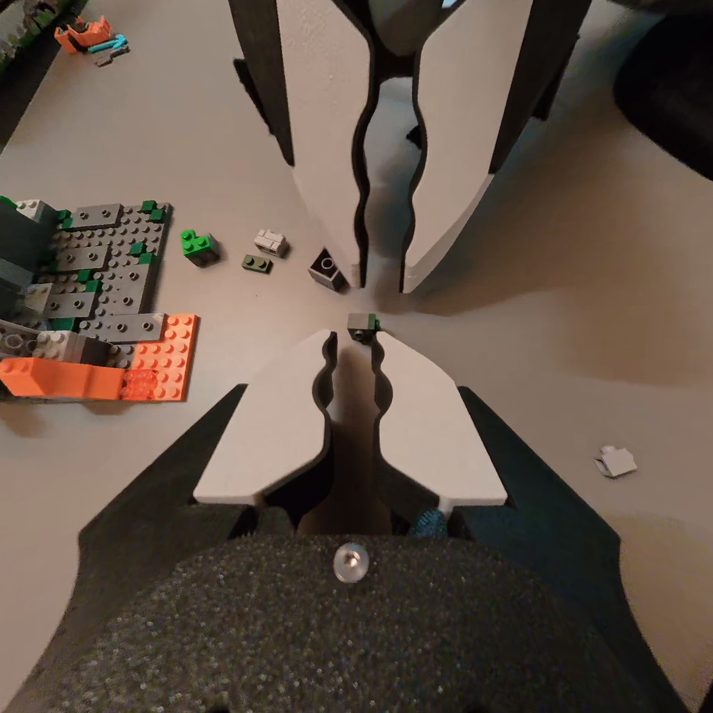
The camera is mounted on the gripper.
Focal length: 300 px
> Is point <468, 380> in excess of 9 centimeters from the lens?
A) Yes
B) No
A) Yes
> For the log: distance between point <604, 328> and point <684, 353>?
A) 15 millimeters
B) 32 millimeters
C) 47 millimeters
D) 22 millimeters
B) 32 millimeters
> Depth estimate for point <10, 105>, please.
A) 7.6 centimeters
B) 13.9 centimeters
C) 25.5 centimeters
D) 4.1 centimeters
C) 25.5 centimeters
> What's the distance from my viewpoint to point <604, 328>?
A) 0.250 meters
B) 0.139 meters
B) 0.139 meters
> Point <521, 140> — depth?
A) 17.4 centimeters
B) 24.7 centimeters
A) 17.4 centimeters
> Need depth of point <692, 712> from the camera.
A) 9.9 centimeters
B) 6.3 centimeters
A) 9.9 centimeters
